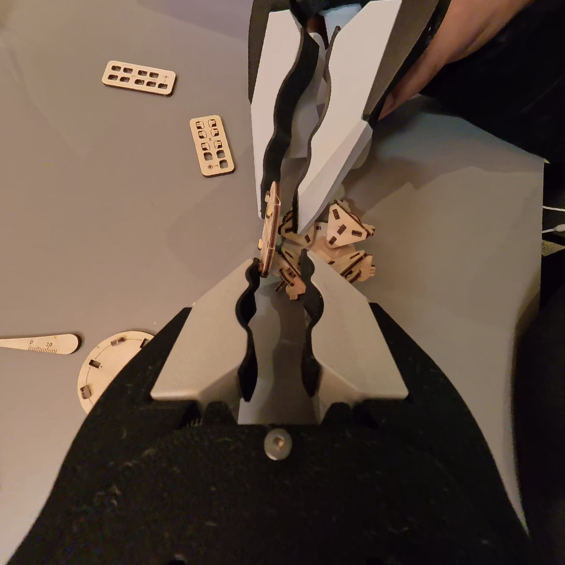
Point column 300, row 104 — depth, in cm? Format: JSON
=> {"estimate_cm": 14.3}
What depth would a depth sensor at the camera report for point column 456, row 199, in cm? Format: JSON
=> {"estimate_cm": 19.8}
Please report the distance between the lens and point column 402, row 146. Report lengths in cm. Format: JSON
=> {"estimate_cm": 20.6}
How far away from the viewer does point column 501, row 52 sit, in cm? Format: JSON
=> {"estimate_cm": 15.8}
What's the z-distance of point column 312, row 123 from the camera, in cm? Format: JSON
=> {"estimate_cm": 16.0}
What's the camera depth reading for point column 282, row 471, in cm? Format: JSON
=> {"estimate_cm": 4.6}
If you stretched a string from point column 456, row 199 straight to point column 282, row 471, how long would it be, in cm? Format: JSON
=> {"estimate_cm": 23.5}
